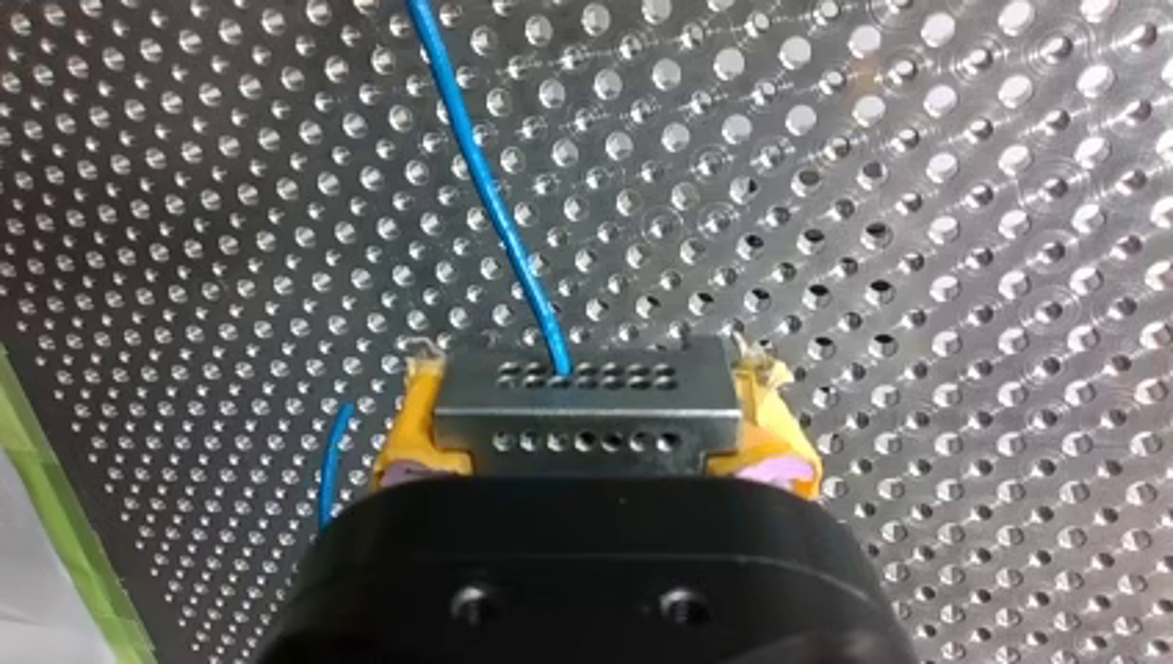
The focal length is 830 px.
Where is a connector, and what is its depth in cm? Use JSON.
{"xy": [554, 427], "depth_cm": 11.6}
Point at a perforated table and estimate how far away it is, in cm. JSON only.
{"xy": [939, 208], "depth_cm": 26.1}
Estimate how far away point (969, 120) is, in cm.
24.7
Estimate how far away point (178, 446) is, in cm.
42.8
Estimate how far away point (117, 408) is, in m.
0.428
